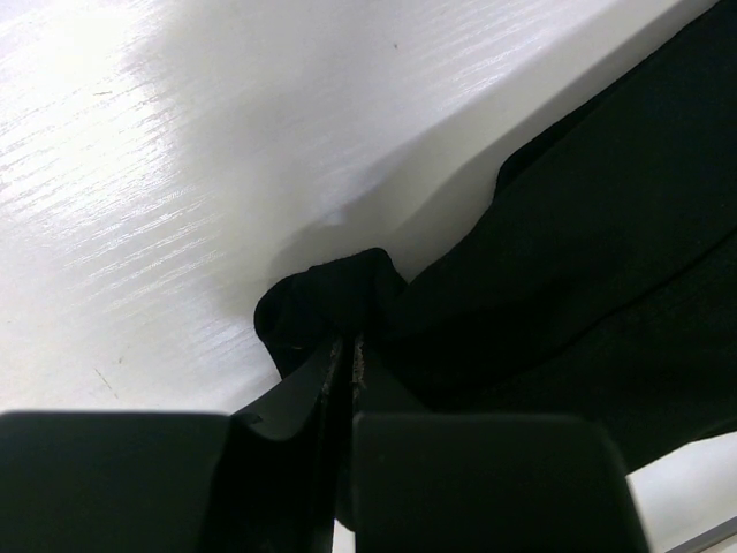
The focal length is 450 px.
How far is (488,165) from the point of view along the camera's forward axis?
5.34 inches

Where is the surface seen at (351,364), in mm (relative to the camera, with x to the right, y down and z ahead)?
(-4, 21, 116)

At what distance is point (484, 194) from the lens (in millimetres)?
140

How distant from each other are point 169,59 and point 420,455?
108mm

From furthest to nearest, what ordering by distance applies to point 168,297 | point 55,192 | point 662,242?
point 662,242, point 168,297, point 55,192

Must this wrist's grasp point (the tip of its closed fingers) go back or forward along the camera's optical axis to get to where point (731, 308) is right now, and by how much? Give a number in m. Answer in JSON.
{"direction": "forward", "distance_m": 0.021}

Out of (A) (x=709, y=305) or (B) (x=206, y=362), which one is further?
(A) (x=709, y=305)

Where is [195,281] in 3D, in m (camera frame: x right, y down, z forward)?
(-0.051, 0.000, 0.132)

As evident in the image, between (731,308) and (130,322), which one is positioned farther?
(731,308)

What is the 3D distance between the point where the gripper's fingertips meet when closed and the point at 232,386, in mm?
45

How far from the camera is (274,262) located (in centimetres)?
13.5

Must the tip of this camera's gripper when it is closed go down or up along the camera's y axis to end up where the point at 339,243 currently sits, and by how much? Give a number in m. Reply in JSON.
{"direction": "up", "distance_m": 0.028}

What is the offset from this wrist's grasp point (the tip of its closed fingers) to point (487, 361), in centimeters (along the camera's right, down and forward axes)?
(4.9, 1.2, 1.4)

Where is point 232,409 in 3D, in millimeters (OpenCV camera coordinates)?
(-48, 45, 158)

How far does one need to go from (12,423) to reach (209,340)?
0.111m

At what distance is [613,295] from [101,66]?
0.168 m

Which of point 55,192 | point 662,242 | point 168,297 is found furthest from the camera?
point 662,242

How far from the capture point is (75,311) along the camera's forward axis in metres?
0.128

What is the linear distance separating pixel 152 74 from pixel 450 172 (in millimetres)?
82

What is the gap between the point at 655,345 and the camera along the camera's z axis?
17.4cm

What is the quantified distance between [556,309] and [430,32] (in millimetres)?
99

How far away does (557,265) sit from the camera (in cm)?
14.9

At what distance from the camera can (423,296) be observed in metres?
0.144

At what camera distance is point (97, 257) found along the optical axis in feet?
0.400

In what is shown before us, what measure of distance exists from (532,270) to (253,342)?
94 millimetres

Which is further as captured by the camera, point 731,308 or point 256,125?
point 731,308

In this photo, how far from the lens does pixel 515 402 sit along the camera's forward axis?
0.177 meters
